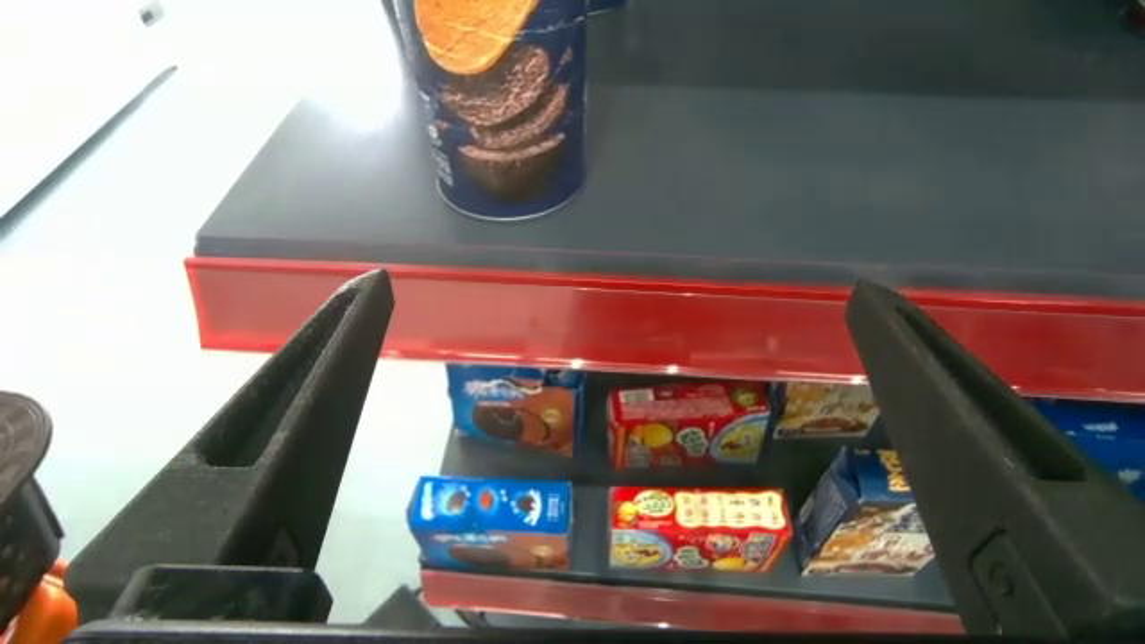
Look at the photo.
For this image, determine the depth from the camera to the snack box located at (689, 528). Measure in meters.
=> 0.474 m
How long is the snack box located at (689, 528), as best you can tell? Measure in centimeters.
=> 14.6 cm
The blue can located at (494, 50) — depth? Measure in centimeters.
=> 19.5 cm
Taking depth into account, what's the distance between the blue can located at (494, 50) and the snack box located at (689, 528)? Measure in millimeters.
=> 397 mm
